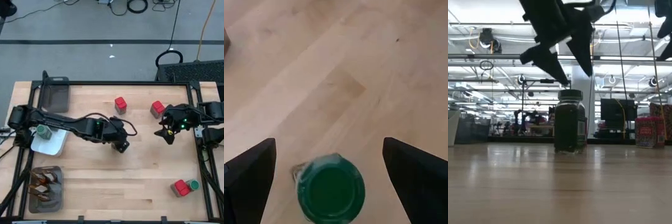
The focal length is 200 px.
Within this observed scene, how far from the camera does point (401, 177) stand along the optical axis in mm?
93

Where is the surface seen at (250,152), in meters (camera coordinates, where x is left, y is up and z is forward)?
(0.037, -0.017, 0.082)

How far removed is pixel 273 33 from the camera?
0.262 meters

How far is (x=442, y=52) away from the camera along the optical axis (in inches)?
12.42

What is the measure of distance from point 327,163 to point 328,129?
117 mm

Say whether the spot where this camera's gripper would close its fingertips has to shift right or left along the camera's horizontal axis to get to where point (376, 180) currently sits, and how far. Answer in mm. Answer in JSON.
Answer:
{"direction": "right", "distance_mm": 52}

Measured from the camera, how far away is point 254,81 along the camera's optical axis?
240 millimetres

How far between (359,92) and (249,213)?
0.218 meters

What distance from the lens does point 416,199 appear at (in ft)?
0.272

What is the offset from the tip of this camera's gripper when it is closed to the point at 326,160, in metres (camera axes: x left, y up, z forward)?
(0.001, -0.012, 0.022)

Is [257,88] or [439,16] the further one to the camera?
[439,16]

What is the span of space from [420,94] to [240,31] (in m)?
0.257

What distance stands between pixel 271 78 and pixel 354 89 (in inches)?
4.22

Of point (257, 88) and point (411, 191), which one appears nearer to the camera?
point (411, 191)

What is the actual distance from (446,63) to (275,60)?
242 millimetres

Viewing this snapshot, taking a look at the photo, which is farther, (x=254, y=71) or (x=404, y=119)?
(x=404, y=119)

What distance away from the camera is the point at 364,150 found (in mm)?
250

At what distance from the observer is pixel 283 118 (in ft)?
0.777

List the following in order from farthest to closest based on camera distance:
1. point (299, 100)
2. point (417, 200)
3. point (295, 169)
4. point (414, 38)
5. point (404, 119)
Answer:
point (414, 38) → point (404, 119) → point (299, 100) → point (295, 169) → point (417, 200)

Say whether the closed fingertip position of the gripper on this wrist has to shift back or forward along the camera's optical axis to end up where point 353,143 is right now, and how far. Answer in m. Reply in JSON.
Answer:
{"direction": "forward", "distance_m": 0.140}

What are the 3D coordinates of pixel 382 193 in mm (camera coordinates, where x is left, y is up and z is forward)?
(-53, -95, 242)

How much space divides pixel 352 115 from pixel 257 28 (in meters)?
0.170

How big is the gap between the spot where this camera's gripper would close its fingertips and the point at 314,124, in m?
0.136

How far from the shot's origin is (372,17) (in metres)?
0.305

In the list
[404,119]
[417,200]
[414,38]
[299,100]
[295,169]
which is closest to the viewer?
[417,200]

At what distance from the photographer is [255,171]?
0.074 m

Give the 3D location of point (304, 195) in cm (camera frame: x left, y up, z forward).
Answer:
(2.0, -5.2, 12.3)
